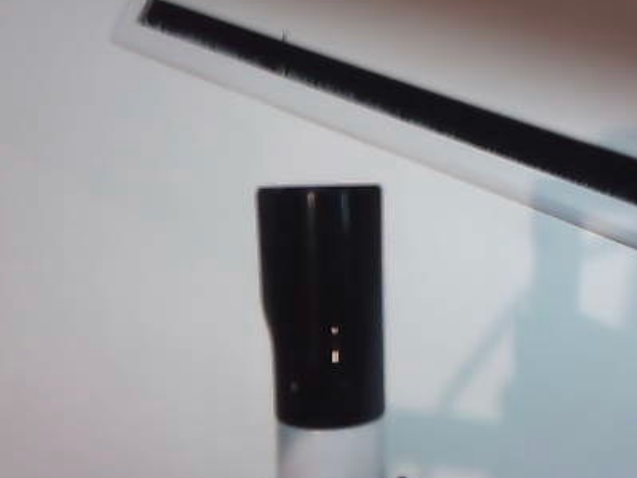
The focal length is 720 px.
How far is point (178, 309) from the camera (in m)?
0.30
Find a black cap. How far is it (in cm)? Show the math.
Pixel: (320, 232)
Opposite edges: (319, 187), (322, 427)
Size in pixels = √((322 - 319)² + (427 - 187)²) = 240 px
True size ≈ 2.9 cm
Distance = focal length × true size / size in pixels = 720 × 2.9 / 240 = 8.7 cm
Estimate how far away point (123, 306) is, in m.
0.31
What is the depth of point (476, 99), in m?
0.27
